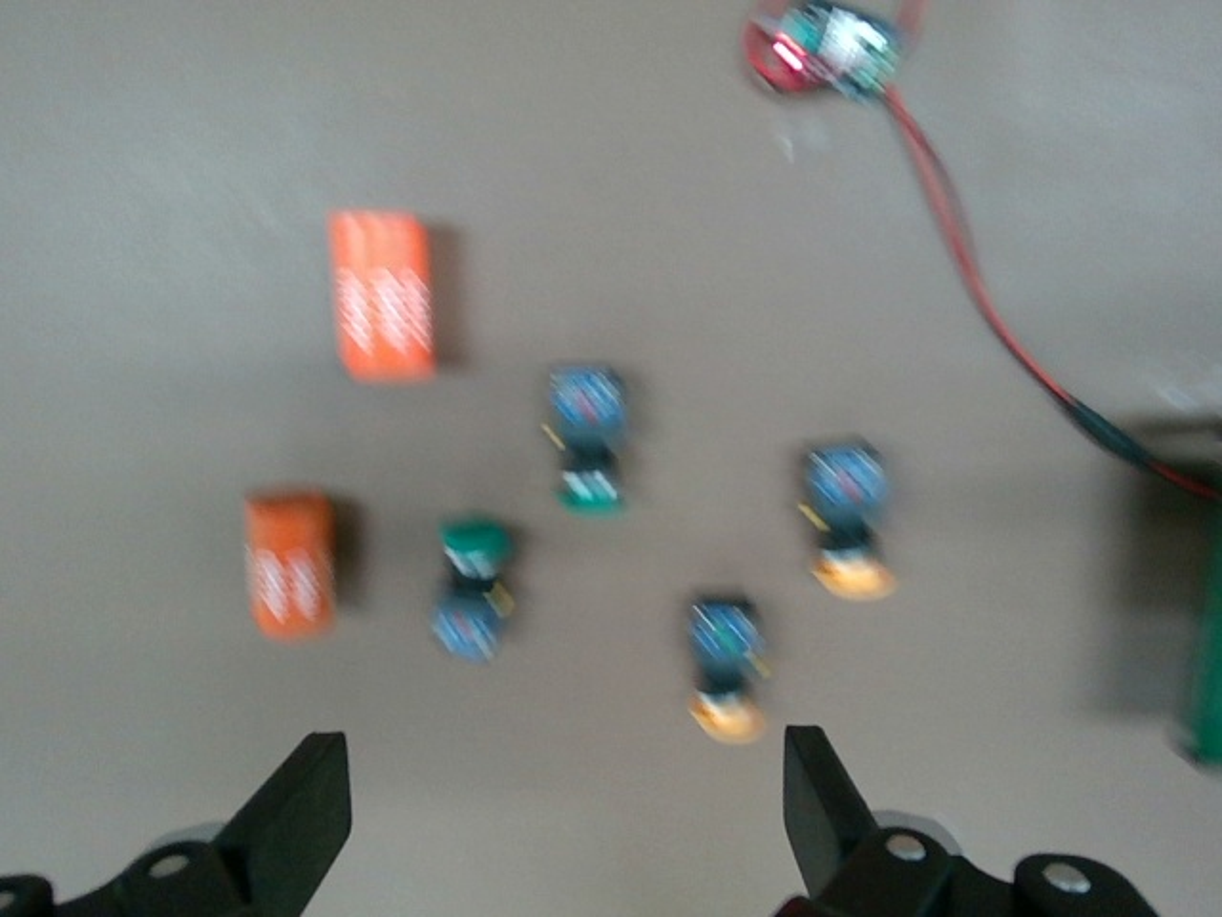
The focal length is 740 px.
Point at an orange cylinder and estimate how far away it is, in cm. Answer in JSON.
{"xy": [379, 249], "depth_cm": 37.5}
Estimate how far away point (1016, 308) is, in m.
0.384
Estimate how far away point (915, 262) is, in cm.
38.3
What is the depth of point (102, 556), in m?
0.488
